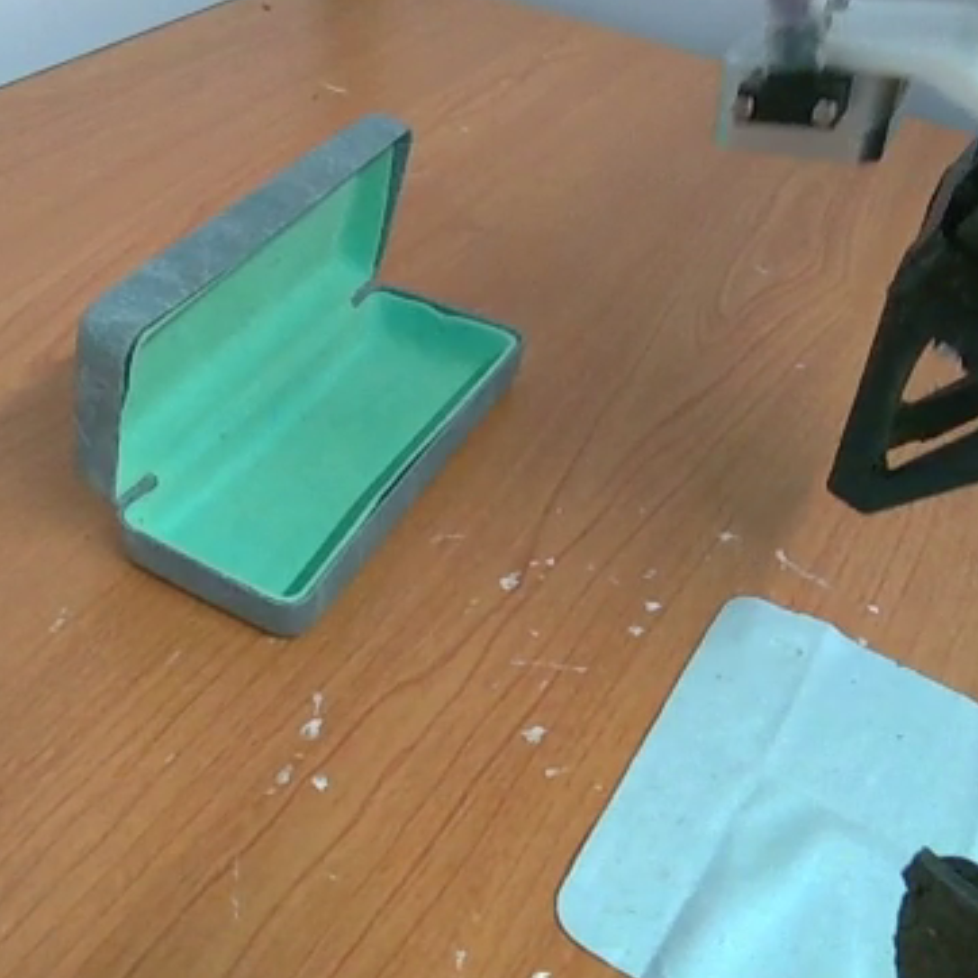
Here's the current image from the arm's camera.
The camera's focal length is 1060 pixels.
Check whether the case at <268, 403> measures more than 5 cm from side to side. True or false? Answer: True.
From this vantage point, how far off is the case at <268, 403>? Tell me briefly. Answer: Measured from the camera, the case at <268, 403> is 361 mm away.
